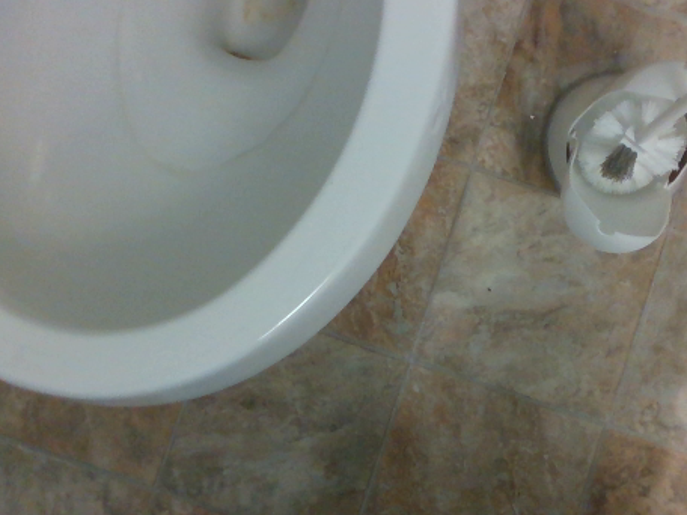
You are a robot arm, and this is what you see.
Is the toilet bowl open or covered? The toilet bowl is open.
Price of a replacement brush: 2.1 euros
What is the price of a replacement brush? 2.1 euros
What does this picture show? It shows part of a white toilet bowl seen from above, with a toilet brush in a white holder on a tiled floor.
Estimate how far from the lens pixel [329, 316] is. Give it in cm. 50.4
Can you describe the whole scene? A white toilet bowl fills the upper left of the view, with some brownish staining inside it. The floor has a mottled brown, tan and grey tile pattern with pale lines between the tiles. On the right, a white brush with some grey bristles sits in a white holder.
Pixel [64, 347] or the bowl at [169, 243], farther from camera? bowl at [169, 243]
